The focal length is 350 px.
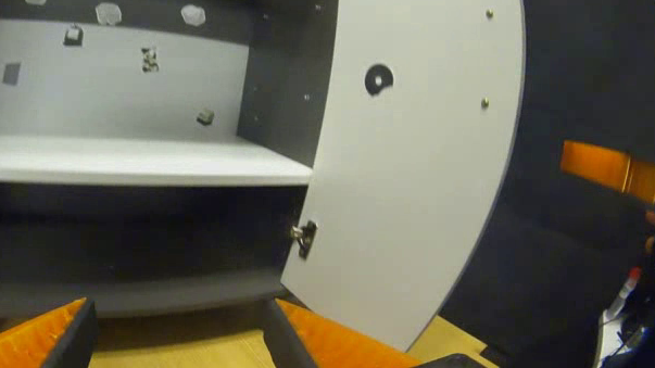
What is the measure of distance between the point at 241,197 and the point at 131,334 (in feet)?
1.048

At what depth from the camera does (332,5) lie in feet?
1.431

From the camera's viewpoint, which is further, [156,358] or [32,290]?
[156,358]

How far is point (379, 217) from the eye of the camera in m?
0.383

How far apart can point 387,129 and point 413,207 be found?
9.9 centimetres

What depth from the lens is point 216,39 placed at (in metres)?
0.555

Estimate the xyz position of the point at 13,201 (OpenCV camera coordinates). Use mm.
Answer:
(-492, 45, 388)

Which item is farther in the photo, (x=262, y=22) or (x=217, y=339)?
(x=262, y=22)

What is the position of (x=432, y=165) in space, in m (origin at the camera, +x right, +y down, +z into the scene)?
(0.109, -0.018, 0.341)

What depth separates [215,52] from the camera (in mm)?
563

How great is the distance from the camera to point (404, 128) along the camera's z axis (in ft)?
1.197

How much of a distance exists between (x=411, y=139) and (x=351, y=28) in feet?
0.601

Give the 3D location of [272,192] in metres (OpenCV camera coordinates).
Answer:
(-0.084, 0.015, 0.524)

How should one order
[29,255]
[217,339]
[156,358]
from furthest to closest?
[217,339]
[156,358]
[29,255]

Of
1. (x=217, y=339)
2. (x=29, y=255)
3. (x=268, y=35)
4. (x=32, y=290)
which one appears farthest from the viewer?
(x=268, y=35)

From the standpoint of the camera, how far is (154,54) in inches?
19.33

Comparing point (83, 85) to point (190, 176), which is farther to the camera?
point (83, 85)

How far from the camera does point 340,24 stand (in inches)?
16.73

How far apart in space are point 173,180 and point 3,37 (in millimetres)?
406

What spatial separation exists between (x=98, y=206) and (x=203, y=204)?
200 mm

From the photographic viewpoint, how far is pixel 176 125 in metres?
0.566

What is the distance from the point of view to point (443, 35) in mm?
320

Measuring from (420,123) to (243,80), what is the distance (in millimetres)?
402
